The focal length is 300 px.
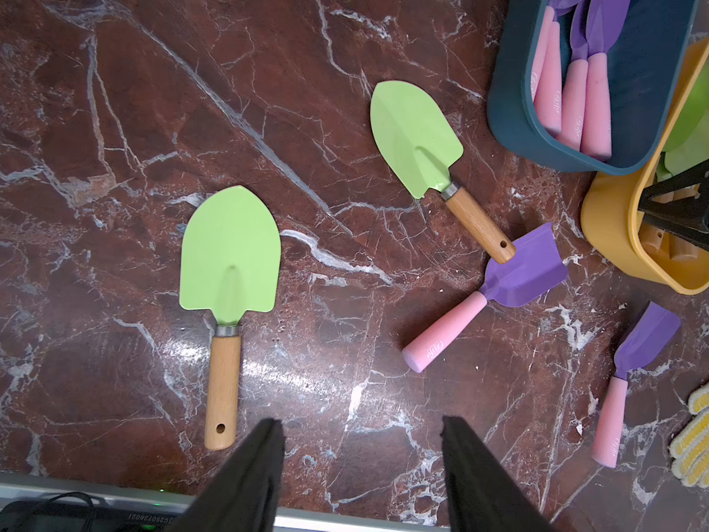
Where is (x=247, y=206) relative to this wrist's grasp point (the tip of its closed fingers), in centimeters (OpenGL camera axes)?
(-8.9, 9.6, -15.0)

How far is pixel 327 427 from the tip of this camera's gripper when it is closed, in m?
0.222

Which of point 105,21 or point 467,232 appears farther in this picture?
point 467,232

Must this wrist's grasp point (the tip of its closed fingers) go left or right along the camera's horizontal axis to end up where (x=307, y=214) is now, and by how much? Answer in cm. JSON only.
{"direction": "left", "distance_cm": 4.3}

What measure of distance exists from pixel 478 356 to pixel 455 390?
4.3cm

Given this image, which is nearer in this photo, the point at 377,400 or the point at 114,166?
the point at 114,166

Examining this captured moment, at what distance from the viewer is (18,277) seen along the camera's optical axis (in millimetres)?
217

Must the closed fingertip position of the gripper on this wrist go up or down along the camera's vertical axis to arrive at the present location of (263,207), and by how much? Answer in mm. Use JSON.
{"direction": "up", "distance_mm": 95}

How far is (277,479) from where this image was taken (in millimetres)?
92

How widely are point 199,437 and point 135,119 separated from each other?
24.6 centimetres

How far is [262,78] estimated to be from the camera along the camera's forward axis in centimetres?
24.1

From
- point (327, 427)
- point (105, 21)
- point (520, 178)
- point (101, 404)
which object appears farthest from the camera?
point (520, 178)

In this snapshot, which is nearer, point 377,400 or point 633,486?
point 377,400

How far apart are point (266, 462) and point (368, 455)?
266mm

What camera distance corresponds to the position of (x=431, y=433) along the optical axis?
12.82 inches

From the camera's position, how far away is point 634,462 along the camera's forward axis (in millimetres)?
428

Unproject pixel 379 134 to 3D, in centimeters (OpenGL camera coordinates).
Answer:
(2.2, 10.9, -26.2)

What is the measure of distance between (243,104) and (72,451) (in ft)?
0.951

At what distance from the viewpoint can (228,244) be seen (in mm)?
246

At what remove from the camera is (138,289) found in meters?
0.237

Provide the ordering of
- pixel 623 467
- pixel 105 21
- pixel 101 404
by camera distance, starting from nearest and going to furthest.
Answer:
pixel 105 21 < pixel 101 404 < pixel 623 467

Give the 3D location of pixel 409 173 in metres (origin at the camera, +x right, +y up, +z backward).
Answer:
(0.051, 0.080, -0.275)

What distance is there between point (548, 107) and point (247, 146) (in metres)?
0.277

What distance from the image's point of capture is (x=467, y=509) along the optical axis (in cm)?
7.5

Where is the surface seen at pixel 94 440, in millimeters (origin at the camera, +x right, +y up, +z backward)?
(-207, -130, -242)

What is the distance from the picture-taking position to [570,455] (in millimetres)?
390

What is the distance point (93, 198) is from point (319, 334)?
20.0 centimetres
